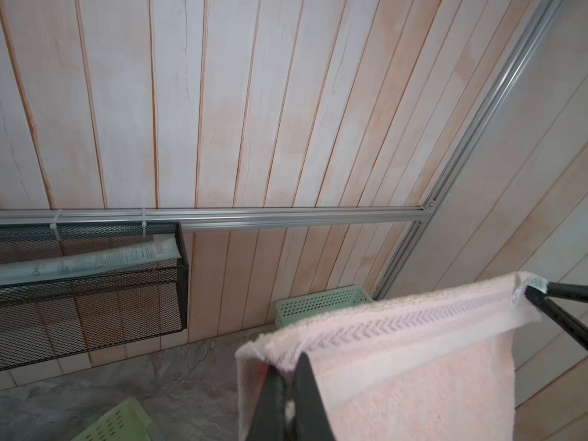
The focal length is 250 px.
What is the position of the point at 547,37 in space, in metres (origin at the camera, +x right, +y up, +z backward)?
(0.572, 0.386, -0.581)

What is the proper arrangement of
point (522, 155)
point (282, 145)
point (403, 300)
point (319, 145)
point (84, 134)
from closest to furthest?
1. point (403, 300)
2. point (84, 134)
3. point (282, 145)
4. point (319, 145)
5. point (522, 155)

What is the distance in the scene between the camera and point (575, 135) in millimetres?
552

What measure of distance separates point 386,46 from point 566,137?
45.5cm

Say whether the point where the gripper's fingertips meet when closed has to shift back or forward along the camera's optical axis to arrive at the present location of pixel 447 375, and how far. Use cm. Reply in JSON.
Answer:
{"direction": "forward", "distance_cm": 10.6}

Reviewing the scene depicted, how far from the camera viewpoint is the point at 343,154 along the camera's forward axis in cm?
57.0

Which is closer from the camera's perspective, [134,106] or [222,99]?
[134,106]

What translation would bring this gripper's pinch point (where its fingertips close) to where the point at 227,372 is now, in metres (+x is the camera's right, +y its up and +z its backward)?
(-0.163, -0.300, -0.509)

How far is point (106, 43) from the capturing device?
0.31 m

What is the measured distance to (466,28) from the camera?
53.4cm

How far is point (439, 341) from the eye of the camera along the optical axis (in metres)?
0.18

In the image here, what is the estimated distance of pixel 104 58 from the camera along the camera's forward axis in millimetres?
312

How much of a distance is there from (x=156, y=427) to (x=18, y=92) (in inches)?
22.41

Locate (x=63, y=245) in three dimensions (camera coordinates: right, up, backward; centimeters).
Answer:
(-33.6, -3.4, -35.2)

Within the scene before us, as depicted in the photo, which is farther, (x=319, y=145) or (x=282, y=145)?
(x=319, y=145)

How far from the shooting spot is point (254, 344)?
0.293 ft

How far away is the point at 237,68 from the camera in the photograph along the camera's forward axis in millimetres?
386

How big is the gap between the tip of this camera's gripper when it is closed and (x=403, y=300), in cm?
8.6

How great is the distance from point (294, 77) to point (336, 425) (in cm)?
45.1

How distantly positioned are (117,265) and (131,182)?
0.14 m

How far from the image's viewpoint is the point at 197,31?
0.34 metres

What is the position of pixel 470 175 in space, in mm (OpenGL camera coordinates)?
(503, 118, -717)

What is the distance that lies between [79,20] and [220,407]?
0.66 metres

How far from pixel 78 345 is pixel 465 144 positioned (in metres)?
1.05

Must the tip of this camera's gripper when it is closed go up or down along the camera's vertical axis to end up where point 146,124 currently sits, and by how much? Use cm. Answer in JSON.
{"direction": "up", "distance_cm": 18.7}

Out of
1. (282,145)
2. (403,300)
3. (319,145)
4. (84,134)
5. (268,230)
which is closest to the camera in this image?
(403,300)

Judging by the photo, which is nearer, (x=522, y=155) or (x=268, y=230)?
(x=268, y=230)
